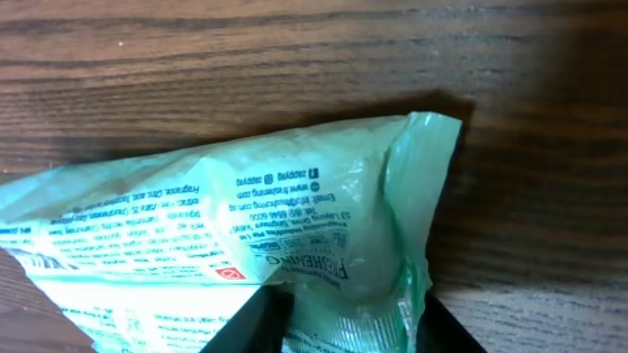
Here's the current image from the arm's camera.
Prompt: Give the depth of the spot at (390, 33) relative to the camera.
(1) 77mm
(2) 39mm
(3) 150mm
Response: 1

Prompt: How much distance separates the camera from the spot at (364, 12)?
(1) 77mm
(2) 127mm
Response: 1

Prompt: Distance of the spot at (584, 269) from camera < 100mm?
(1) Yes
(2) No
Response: 1

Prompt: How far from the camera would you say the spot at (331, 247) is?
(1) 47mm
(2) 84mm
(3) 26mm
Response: 2

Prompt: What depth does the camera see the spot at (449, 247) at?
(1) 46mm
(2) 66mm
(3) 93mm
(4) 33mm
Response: 3

